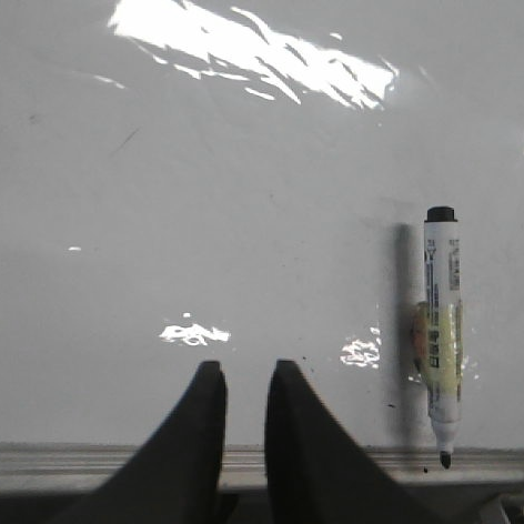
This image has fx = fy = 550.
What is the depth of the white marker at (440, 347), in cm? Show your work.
True size ≈ 12.8 cm
Edge pixels: (440, 207), (440, 462)
Size in the image = 462 - 207 = 255 px
Depth = focal length × true size / size in the image = 550 × 12.8 / 255 = 27.6 cm
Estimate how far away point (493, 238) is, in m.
0.300
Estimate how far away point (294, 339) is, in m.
0.256
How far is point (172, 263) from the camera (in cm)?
23.6
